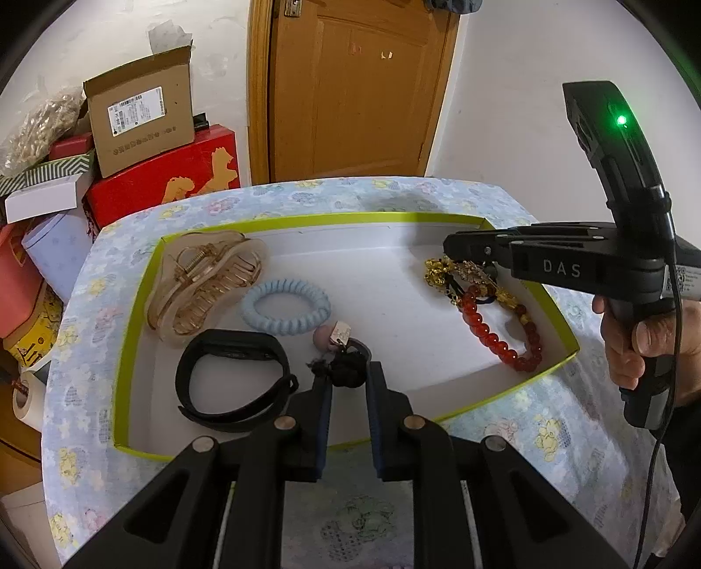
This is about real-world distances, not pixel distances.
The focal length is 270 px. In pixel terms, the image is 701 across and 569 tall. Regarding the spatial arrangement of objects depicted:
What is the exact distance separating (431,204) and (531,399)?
0.772 ft

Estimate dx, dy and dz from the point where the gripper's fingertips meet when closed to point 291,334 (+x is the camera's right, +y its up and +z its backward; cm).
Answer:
(-3.3, 1.5, -2.7)

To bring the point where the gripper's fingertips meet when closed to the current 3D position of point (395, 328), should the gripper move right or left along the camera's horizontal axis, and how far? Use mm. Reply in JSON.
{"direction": "right", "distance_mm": 32}

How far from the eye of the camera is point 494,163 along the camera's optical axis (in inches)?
39.83

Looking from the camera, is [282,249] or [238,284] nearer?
[238,284]

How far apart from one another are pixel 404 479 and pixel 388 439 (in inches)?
0.55

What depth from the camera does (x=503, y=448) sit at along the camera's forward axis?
60 millimetres

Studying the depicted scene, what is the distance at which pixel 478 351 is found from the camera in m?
0.16

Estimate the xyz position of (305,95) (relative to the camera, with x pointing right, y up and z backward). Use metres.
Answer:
(-0.128, 0.635, -0.651)

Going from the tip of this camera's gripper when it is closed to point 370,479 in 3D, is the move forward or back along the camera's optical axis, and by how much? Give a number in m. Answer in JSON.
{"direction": "back", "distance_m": 0.020}

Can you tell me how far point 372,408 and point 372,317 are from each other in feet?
0.29

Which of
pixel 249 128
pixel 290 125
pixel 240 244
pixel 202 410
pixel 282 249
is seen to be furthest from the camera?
pixel 290 125

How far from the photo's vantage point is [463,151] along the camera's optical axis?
1.11m

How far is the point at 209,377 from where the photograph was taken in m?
0.13

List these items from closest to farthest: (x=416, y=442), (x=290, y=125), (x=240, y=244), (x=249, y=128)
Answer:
(x=416, y=442) < (x=240, y=244) < (x=249, y=128) < (x=290, y=125)

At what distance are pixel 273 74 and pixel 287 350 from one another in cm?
80.7

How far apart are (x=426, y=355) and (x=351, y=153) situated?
983mm

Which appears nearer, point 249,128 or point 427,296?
point 427,296

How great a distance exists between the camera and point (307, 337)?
160 mm

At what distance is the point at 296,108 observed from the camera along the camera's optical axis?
0.67 m

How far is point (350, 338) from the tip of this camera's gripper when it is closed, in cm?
2.2

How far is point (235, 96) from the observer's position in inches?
22.03

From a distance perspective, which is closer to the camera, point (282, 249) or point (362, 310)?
point (362, 310)

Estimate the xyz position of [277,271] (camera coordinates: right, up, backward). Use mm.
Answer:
(-50, 21, -192)

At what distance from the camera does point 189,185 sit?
21.04 inches

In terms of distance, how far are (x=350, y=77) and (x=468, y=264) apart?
33.99 inches

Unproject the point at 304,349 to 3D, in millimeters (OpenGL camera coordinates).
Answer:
(-25, -28, -154)
